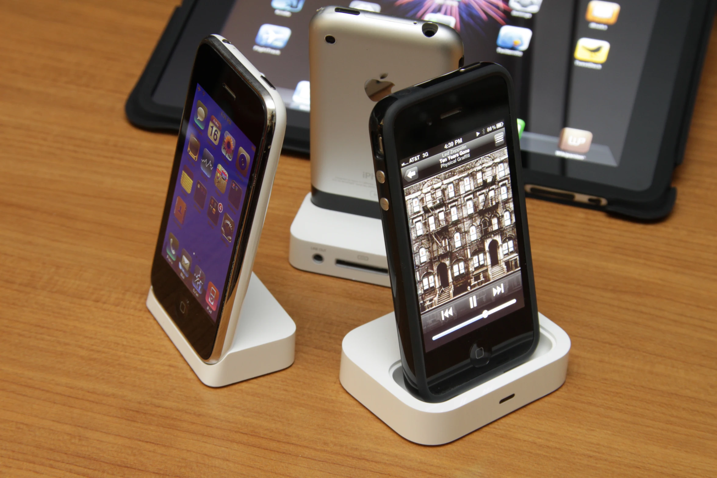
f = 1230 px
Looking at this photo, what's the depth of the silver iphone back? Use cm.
approx. 48.9 centimetres
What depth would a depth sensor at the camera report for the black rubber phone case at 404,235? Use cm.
approx. 42.9 centimetres
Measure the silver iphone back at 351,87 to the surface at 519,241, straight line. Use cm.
approx. 9.2 centimetres
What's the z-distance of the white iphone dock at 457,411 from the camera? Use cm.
approx. 44.5 centimetres
